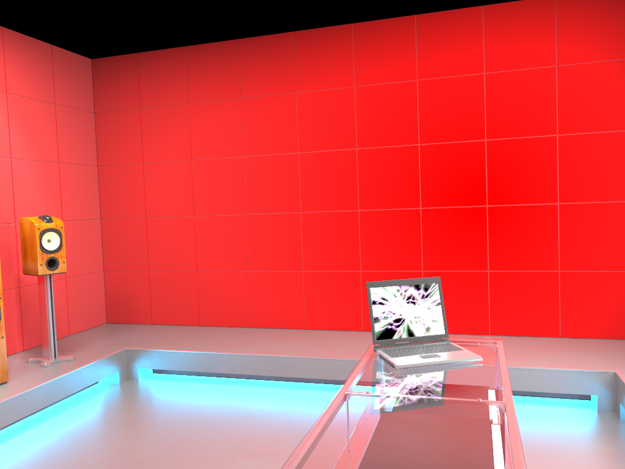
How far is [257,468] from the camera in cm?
272

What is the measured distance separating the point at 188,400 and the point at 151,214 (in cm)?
194

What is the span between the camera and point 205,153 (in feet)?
15.7

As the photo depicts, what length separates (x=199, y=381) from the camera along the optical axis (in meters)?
4.12

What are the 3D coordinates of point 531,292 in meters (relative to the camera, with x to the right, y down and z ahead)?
(1.65, 0.43, 4.07)

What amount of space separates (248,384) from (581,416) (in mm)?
2220

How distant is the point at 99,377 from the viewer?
12.8 feet

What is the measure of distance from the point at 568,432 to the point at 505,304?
128 centimetres

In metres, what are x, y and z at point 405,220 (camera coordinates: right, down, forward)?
(0.74, -0.11, 4.31)

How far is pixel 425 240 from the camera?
4.28 meters

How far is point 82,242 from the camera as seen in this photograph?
16.1 ft

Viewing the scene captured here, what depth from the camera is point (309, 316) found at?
460 centimetres

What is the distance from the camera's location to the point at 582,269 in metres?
3.96

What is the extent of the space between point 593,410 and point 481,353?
5.40 ft

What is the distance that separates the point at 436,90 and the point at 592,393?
7.83 feet

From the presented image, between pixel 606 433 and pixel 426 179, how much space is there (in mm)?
2118

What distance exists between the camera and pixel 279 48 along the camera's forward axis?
4.53 m

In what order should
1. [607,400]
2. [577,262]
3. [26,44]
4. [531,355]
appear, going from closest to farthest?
[607,400] → [531,355] → [577,262] → [26,44]

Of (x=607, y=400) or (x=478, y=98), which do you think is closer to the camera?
(x=607, y=400)

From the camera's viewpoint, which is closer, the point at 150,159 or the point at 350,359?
the point at 350,359

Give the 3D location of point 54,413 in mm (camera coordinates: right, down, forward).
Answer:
(-1703, 1180, 3567)

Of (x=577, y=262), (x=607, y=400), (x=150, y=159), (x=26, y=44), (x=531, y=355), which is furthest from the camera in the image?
(x=150, y=159)

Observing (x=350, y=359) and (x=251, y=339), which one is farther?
(x=251, y=339)
